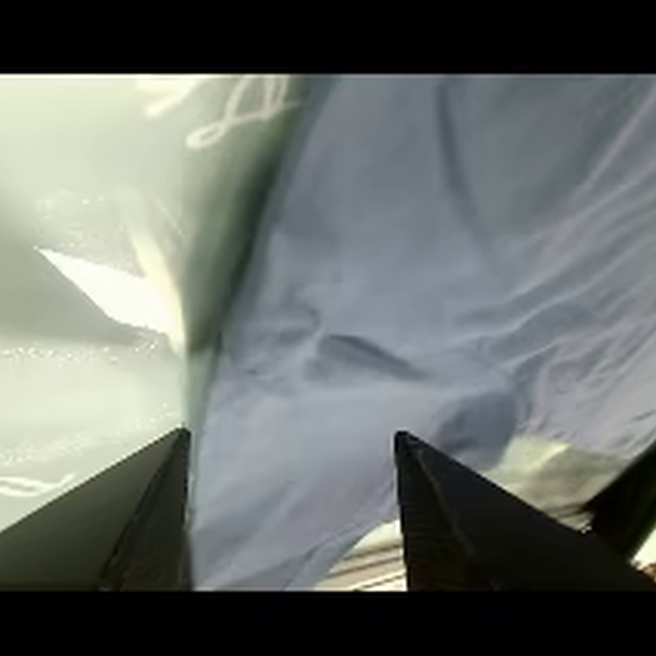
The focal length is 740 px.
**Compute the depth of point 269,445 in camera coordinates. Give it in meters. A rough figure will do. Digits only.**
0.25

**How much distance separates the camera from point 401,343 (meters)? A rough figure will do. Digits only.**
0.26

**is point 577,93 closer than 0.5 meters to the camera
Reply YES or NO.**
YES

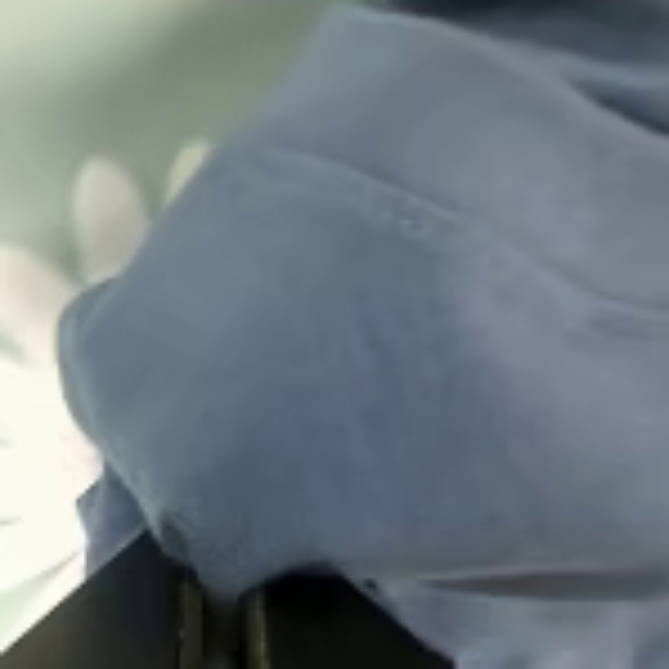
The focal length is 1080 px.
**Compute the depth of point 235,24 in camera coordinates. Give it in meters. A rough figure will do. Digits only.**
0.20

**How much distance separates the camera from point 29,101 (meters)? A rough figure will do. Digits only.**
0.18

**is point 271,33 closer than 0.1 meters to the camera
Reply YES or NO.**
NO

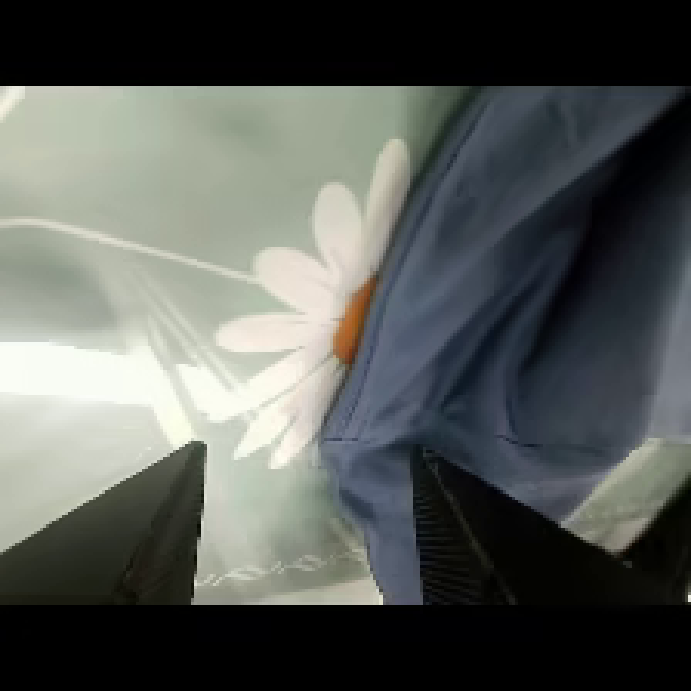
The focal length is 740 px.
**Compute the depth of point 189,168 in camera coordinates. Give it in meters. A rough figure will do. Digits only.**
0.16

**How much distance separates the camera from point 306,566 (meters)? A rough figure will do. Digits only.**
0.30

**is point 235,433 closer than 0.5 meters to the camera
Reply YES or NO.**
YES

